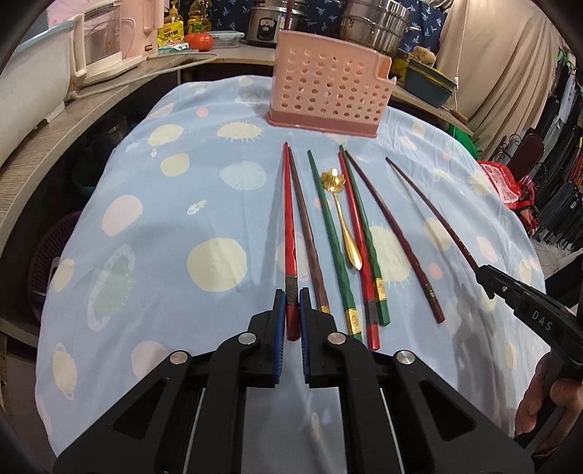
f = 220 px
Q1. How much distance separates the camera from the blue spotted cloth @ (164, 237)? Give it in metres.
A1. 0.165 metres.

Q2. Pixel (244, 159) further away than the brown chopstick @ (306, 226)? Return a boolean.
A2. True

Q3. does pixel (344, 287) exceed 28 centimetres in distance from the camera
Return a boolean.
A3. False

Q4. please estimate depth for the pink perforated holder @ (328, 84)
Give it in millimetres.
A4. 258 millimetres.

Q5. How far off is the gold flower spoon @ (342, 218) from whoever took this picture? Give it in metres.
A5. I'd say 0.213 metres.

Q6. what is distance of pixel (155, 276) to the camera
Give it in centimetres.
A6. It's about 14.5 centimetres away.

